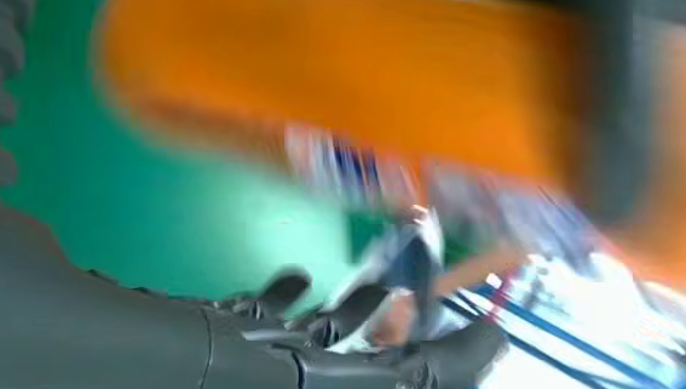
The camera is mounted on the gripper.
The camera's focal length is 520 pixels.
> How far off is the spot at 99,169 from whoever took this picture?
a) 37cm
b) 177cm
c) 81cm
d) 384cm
a)
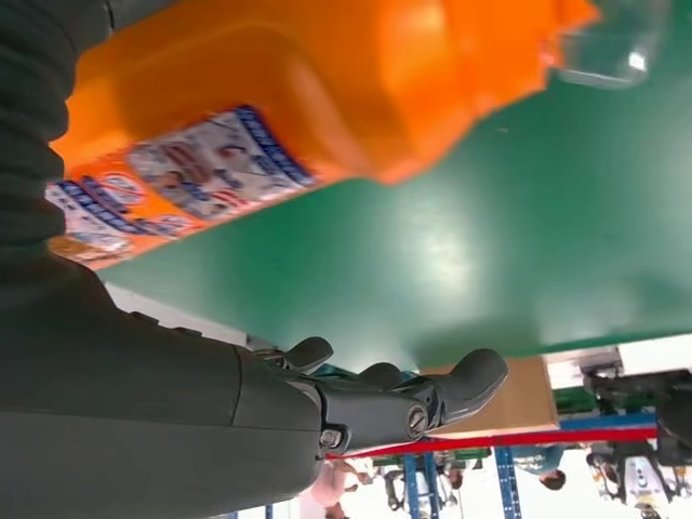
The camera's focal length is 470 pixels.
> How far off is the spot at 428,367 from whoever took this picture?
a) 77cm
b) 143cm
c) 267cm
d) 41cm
a)
